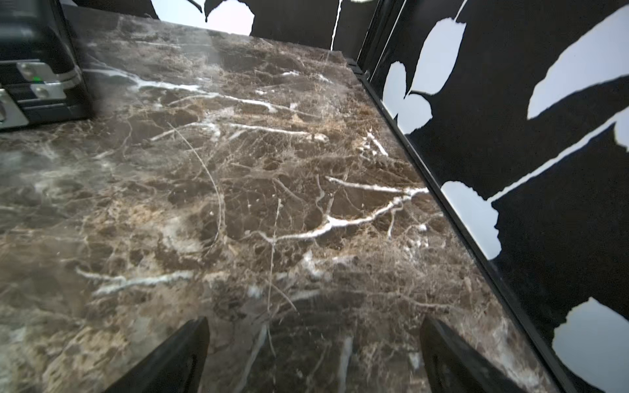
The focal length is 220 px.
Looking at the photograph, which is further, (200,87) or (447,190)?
(447,190)

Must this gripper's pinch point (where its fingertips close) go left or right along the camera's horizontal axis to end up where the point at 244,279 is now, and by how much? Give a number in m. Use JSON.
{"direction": "left", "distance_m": 0.044}

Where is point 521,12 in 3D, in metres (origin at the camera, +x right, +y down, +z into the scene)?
(0.214, -0.178, 0.224)

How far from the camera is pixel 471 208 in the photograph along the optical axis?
0.282 meters

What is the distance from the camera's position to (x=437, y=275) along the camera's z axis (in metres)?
0.180

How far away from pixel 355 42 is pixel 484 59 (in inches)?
8.30

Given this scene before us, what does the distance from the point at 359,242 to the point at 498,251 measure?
195 millimetres

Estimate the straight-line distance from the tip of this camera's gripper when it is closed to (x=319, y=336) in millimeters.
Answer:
48

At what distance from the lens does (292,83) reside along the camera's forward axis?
0.970ft

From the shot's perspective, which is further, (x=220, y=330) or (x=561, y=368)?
(x=561, y=368)

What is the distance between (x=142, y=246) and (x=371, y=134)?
0.813 ft

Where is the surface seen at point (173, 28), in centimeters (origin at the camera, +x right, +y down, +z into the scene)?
(-18.8, -22.0, 30.1)

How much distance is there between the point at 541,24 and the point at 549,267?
0.719 ft

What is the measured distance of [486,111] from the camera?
26.0cm

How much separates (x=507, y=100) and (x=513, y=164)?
0.214 feet

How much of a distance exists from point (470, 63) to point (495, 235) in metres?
0.199

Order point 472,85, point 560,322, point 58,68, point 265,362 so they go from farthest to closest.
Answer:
1. point 472,85
2. point 560,322
3. point 58,68
4. point 265,362

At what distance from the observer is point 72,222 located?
0.137 metres

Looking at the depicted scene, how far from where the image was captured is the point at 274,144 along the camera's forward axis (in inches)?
8.67

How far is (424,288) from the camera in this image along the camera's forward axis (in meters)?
0.171

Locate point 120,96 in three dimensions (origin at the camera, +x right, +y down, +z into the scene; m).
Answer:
(-0.178, -0.091, 0.205)

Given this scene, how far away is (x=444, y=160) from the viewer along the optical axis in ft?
1.029

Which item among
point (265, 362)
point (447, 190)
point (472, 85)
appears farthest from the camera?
point (447, 190)

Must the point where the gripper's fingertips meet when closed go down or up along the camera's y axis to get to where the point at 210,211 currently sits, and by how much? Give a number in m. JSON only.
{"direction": "up", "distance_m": 0.043}

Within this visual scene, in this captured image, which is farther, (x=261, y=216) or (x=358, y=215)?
(x=358, y=215)

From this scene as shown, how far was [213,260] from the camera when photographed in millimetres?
145

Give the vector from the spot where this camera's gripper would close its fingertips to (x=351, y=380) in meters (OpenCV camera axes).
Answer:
(0.022, 0.045, 0.031)
